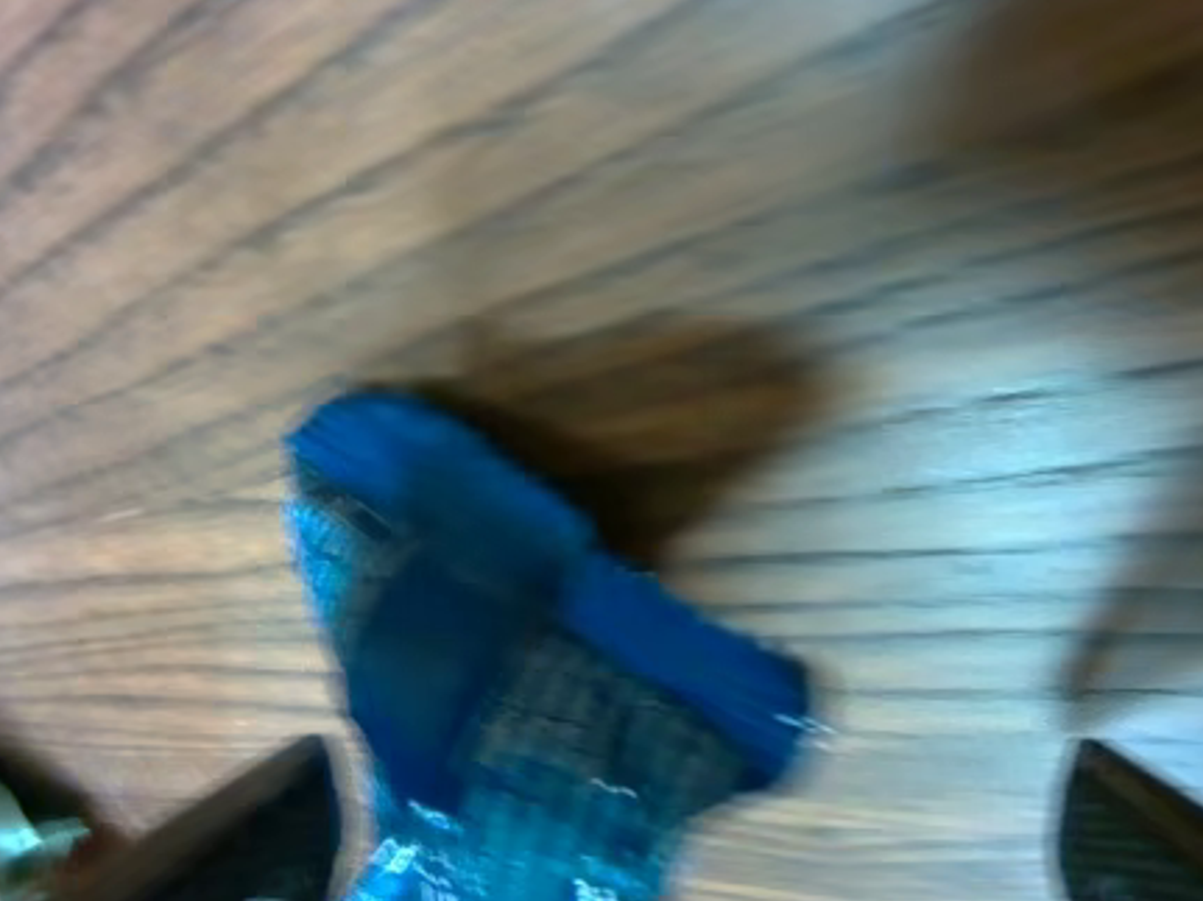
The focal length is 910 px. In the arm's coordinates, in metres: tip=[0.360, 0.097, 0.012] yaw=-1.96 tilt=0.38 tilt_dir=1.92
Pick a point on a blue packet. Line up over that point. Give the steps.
Blue packet: at (570, 712)
Spot straight below the gripper: (693, 788)
Offset right in the picture ≈ -0.010 m
Offset up in the picture ≈ 0.016 m
Picture right, in the arm's axes = (cos(yaw), sin(yaw)) = (cos(-1.96), sin(-1.96)) = (-0.379, -0.925)
Picture up, in the arm's axes = (-sin(yaw), cos(yaw)) = (0.925, -0.379)
Move = offset right × picture right + offset up × picture up = -0.010 × (-0.379, -0.925) + 0.016 × (0.925, -0.379) = (0.019, 0.003) m
Target = tip + move = (0.360, 0.097) + (0.019, 0.003) = (0.379, 0.100) m
Distance to move = √(0.019² + 0.003²) = 0.019 m
Lined up before moving (within 0.02 m)? 0.019 < 0.02, so yes
